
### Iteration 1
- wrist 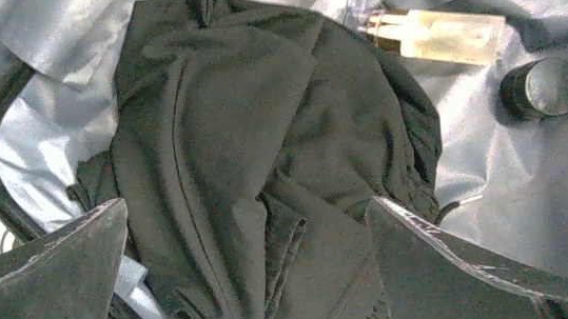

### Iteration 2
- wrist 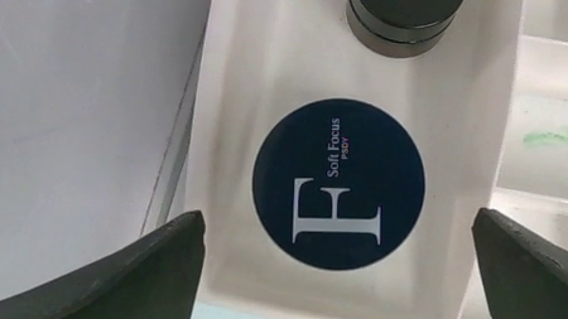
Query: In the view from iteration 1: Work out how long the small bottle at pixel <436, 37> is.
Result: 0.10m
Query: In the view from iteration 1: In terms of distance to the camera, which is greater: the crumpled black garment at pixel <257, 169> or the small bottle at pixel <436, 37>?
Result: the small bottle
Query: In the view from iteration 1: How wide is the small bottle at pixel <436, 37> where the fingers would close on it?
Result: 0.04m
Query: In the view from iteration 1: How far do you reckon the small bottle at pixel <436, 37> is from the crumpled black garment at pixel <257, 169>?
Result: 0.18m
